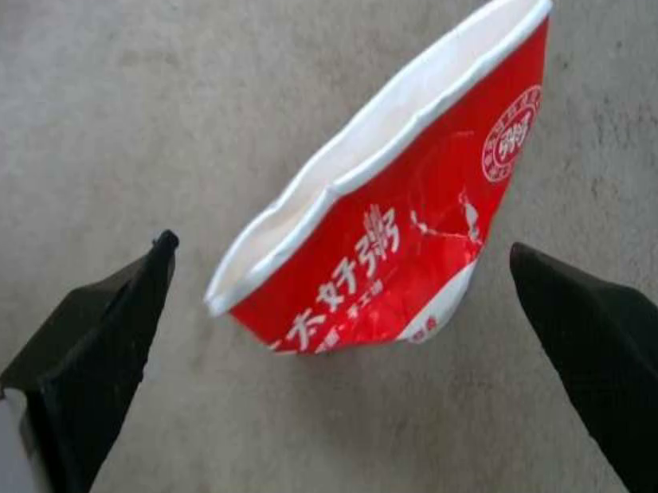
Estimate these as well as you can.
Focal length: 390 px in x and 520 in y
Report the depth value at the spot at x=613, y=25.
23.9 cm

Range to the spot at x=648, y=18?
24.0 cm

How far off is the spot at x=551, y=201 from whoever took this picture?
21.7 cm

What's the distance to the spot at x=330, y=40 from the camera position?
24.0 cm

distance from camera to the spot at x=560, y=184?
21.9 cm

